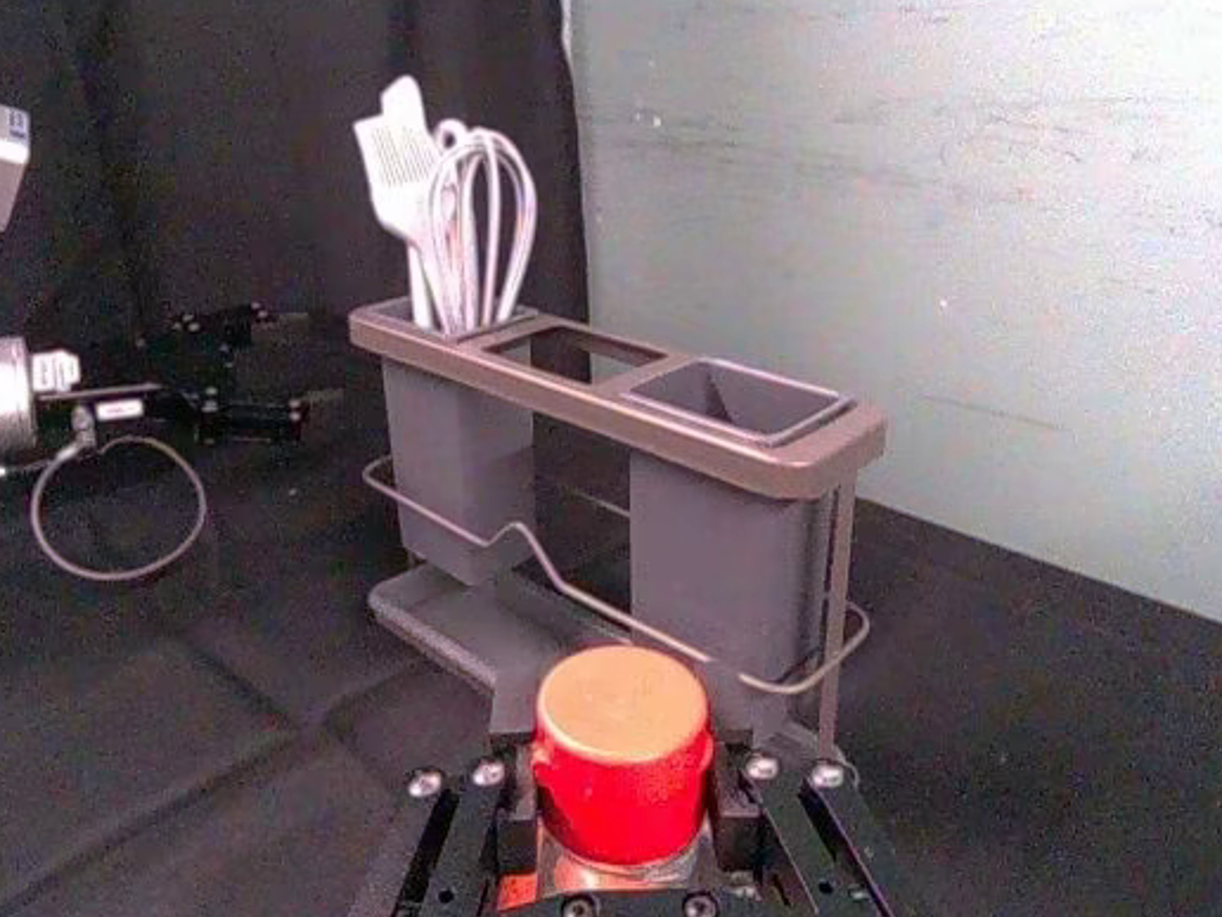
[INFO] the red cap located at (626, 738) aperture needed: 3 centimeters
